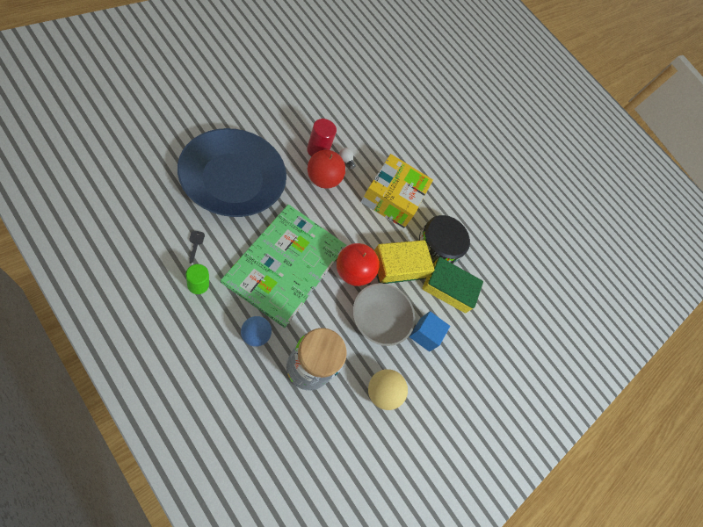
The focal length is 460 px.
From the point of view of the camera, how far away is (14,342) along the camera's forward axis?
955 millimetres

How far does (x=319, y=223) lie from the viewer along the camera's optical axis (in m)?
0.773

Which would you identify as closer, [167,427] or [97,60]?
[167,427]

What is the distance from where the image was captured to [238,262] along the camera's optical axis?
2.283 feet

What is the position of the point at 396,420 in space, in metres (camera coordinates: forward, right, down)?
(0.672, 0.066, 0.230)

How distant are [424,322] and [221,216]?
362 millimetres

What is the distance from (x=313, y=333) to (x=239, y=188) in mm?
305

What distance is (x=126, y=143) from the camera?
739mm

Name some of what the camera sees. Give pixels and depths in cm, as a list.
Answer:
- sponge (403,262): 74.1 cm
- ball (256,331): 62.8 cm
- key (195,241): 69.8 cm

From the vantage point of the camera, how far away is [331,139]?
783 millimetres

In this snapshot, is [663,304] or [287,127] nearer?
[287,127]

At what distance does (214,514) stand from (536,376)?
1.739 feet

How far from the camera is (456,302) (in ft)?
2.489

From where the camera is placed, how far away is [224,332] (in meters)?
0.658

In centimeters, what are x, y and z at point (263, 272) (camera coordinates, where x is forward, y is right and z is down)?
(69.9, -13.5, 1.4)

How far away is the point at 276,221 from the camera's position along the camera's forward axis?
74.1 centimetres

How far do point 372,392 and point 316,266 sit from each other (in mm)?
212

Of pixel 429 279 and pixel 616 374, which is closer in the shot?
pixel 429 279
